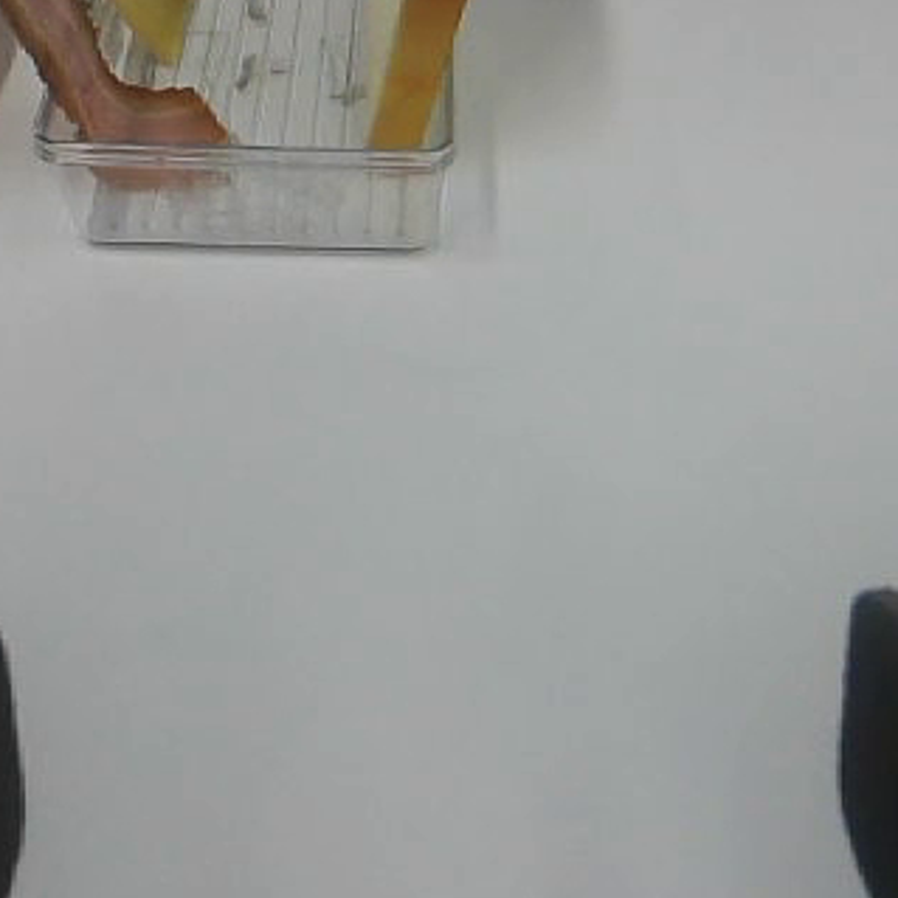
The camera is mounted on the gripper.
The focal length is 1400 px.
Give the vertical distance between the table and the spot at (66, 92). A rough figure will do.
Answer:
Its height is 2 inches.
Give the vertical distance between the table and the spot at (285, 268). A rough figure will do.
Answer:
It's 0 inches up.
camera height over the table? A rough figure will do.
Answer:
The camera is at 14 inches.
